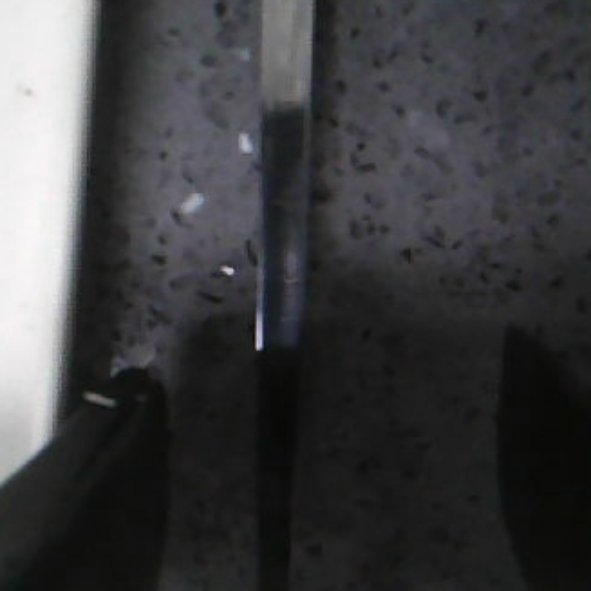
Prompt: Is the slim silver utensil handle at (290, 116) less than 30 mm from where the fingers end?
Response: nope

